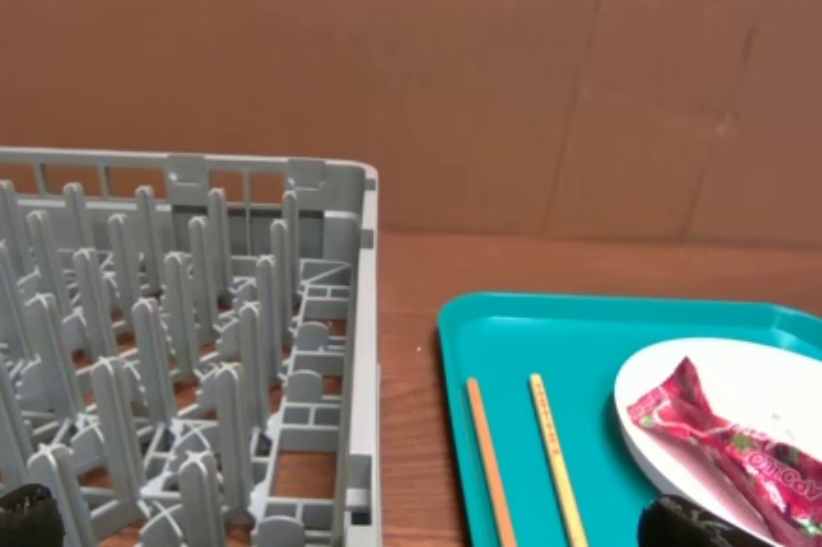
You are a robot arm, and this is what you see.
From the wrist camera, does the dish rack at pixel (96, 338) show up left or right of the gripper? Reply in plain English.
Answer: Going by the photo, left.
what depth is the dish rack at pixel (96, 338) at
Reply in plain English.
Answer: The dish rack at pixel (96, 338) sits about 0.372 m away.
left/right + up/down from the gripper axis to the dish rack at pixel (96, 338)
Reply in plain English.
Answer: To center the dish rack at pixel (96, 338) on the tool axis, the gripper moves 0.158 m left and 0.109 m down.
